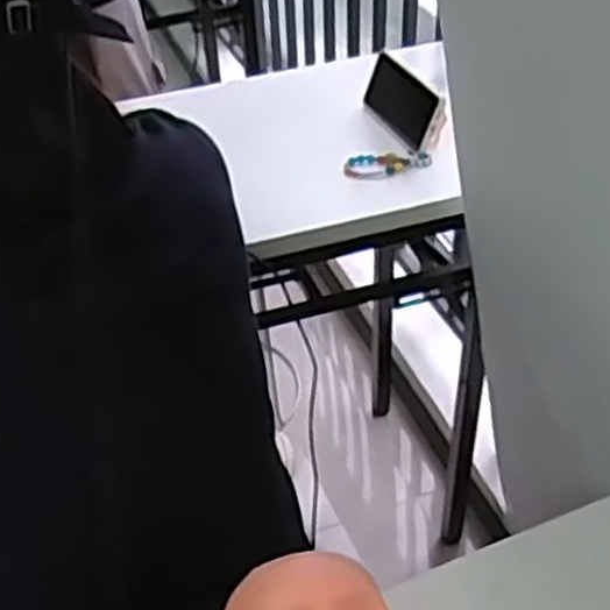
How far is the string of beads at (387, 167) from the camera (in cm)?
111.6
